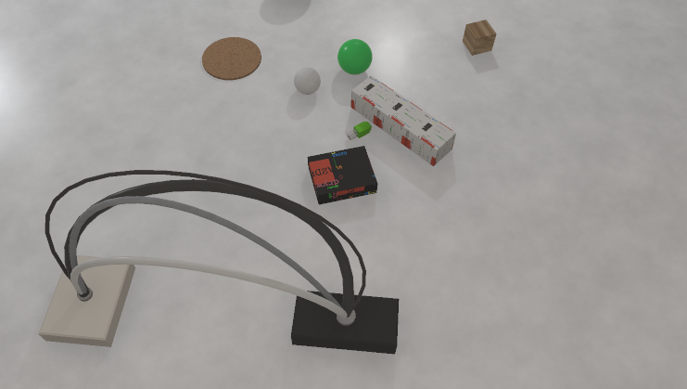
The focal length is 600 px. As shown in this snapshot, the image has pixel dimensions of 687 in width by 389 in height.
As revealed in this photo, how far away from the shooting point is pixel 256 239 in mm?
643

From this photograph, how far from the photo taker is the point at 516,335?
75.4 cm

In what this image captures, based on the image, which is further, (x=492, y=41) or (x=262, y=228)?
(x=492, y=41)

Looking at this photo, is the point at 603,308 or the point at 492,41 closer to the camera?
the point at 603,308

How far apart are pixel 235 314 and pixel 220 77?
41.8 centimetres

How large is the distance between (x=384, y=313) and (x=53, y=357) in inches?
16.05

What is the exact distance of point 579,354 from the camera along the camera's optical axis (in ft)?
2.432

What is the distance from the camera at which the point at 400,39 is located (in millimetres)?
1054

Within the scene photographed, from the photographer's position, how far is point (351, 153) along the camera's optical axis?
2.885ft

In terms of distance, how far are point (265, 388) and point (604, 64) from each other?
2.502ft

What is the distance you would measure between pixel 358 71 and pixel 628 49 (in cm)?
47.3

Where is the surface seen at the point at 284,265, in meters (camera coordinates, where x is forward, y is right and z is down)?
(0.804, -0.079, 0.094)

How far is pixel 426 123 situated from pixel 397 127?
0.043m

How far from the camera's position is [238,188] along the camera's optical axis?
0.675 meters

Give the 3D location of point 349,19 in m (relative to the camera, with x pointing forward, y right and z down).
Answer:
(1.082, 0.011, -0.313)

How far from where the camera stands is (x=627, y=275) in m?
0.803

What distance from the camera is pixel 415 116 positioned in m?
0.902

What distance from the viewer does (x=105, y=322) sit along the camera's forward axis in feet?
2.385

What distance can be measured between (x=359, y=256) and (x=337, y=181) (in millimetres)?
173

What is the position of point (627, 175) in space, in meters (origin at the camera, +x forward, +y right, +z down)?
(0.895, 0.418, -0.027)
